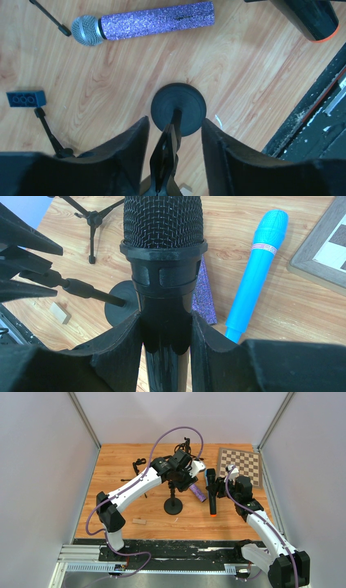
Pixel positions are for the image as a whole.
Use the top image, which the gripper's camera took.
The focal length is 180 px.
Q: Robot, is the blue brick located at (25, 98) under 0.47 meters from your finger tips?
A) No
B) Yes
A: B) Yes
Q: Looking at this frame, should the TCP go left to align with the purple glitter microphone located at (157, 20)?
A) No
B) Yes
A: B) Yes
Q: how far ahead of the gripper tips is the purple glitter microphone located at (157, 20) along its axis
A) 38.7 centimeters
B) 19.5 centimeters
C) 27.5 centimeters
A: B) 19.5 centimeters
